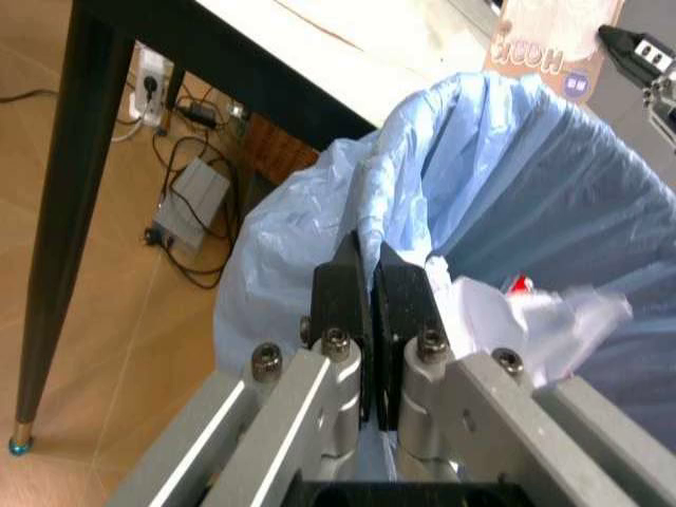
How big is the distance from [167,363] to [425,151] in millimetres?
843

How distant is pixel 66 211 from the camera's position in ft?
1.152

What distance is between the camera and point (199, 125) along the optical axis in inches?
47.73

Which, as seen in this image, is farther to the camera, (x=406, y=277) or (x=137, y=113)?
(x=137, y=113)

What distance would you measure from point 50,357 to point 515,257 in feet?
2.025

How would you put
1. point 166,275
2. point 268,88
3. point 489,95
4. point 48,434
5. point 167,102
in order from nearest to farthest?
1. point 489,95
2. point 268,88
3. point 48,434
4. point 166,275
5. point 167,102

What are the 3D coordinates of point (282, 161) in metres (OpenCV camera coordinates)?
(-0.164, -0.217, 1.055)

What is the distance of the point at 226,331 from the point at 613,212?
213 mm

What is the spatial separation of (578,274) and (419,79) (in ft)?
0.593

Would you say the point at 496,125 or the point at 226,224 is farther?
the point at 226,224

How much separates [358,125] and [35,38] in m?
1.284

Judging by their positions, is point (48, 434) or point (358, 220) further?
point (48, 434)

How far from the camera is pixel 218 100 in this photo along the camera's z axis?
1.317 m

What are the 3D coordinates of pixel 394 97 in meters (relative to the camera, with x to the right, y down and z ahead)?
(0.046, -0.092, 0.267)

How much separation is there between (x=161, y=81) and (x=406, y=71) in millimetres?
991

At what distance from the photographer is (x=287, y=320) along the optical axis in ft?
0.469

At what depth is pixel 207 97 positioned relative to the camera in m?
1.295

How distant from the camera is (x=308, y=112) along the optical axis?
232 mm

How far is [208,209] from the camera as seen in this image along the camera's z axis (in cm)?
101.4

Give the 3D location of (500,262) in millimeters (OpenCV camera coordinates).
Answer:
(109, 4, 228)

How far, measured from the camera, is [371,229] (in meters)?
0.113

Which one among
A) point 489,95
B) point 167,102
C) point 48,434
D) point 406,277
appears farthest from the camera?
point 167,102

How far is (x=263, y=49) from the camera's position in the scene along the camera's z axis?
207mm
